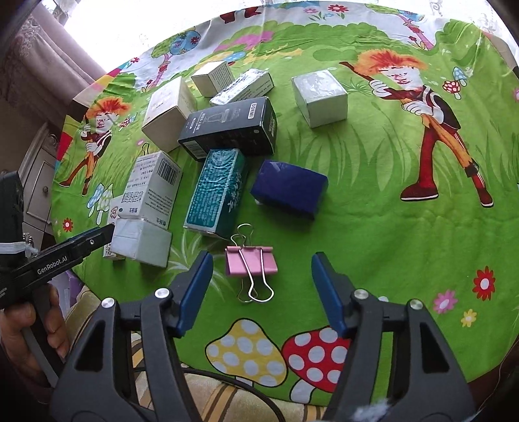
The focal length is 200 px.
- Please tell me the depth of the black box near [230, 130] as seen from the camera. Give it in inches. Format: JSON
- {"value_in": 5.9}
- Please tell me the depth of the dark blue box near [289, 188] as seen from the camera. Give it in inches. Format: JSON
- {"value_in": 5.2}
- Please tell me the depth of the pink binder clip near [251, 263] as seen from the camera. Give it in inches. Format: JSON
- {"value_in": 4.8}
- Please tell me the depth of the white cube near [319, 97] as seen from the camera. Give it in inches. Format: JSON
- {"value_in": 5.8}
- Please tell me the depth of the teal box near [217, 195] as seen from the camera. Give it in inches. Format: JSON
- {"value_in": 5.6}
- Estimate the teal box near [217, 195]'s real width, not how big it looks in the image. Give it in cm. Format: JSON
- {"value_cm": 3.6}
